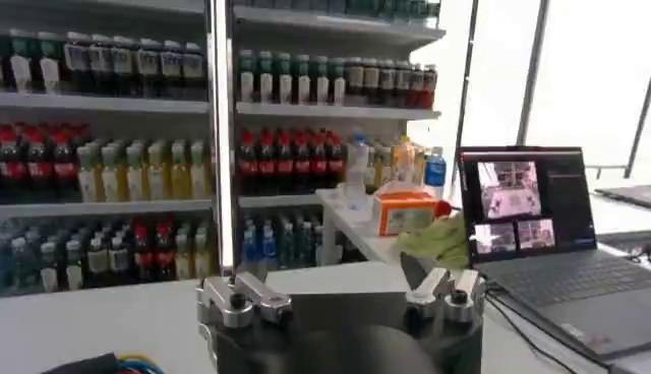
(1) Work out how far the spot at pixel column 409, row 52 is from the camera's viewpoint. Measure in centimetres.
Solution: around 172.8 centimetres
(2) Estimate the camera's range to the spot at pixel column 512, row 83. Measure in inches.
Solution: around 89.8 inches
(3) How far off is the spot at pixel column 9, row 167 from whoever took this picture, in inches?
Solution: around 42.6 inches
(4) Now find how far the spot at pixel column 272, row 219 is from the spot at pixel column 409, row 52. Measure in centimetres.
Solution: around 109.6 centimetres
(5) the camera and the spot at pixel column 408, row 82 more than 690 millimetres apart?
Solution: yes
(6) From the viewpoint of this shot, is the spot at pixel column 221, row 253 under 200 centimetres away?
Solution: yes
